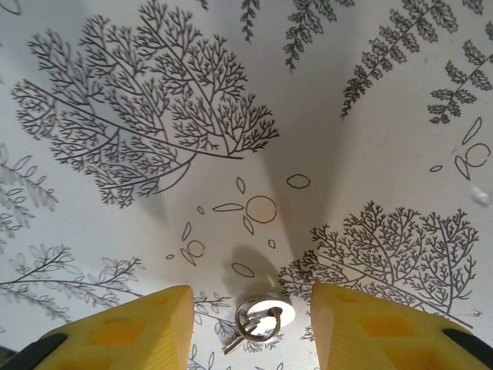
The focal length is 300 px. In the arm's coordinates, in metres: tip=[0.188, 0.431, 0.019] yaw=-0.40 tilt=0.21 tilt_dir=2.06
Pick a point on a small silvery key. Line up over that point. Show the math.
Small silvery key: pixel (267, 315)
Going straight down, the gripper lands at: (255, 288)
Offset right in the picture ≈ 0.005 m
Offset up in the picture ≈ -0.011 m
Picture right, in the arm's axes = (cos(yaw), sin(yaw)) = (cos(-0.40), sin(-0.40)) = (0.921, -0.389)
Picture up, in the arm's axes = (-sin(yaw), cos(yaw)) = (0.389, 0.921)
Move = offset right * picture right + offset up * picture up = 0.005 * (0.921, -0.389) + (-0.011) * (0.389, 0.921) = (0.000, -0.012) m
Target = tip + move = (0.188, 0.431) + (0.000, -0.012) = (0.188, 0.419) m
Distance to move = sqrt(0.000^2 + (-0.012)^2) = 0.012 m
Lined up already (within 0.02 m)? 0.012 < 0.02, so yes
